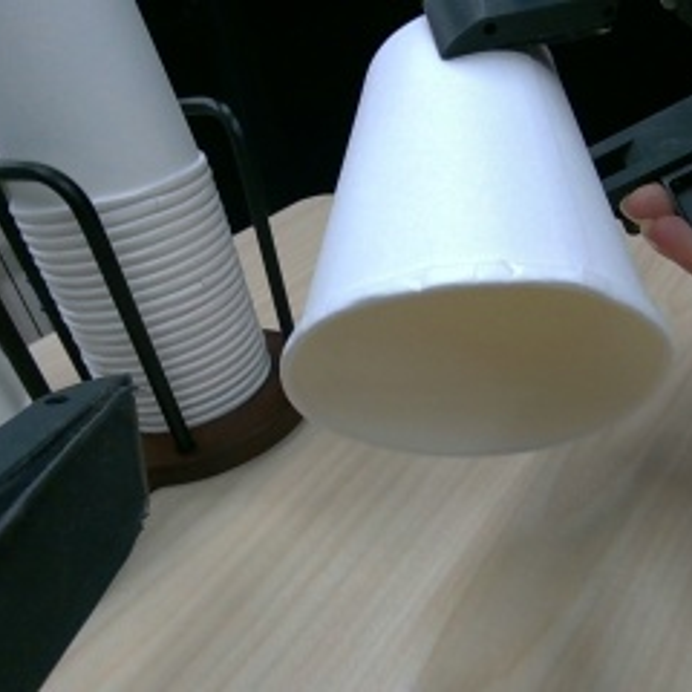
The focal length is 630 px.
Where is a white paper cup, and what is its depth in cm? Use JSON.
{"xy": [480, 338], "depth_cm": 11.1}
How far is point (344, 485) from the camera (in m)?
0.233
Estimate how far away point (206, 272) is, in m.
0.242
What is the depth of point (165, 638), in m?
0.188
